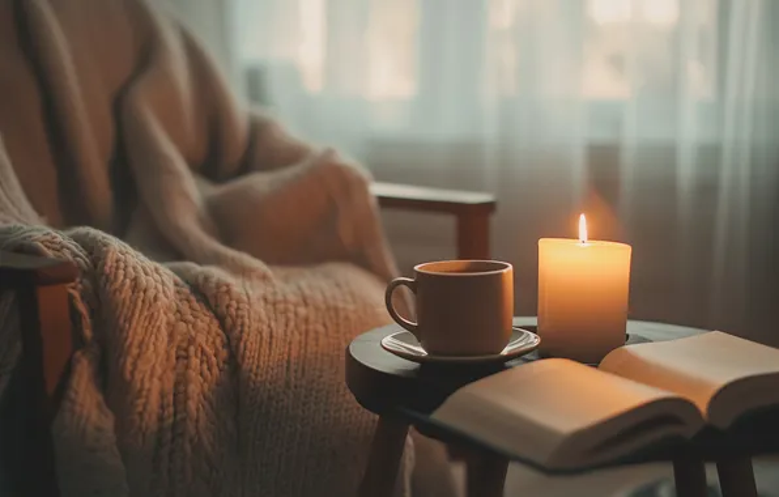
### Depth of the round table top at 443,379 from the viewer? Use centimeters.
140.1

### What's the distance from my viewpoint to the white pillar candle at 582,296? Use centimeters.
147.0

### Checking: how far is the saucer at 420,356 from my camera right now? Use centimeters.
143.4

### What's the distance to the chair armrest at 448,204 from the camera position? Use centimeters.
203.2

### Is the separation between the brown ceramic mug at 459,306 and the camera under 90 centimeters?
nope

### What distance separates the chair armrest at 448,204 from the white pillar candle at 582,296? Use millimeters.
581

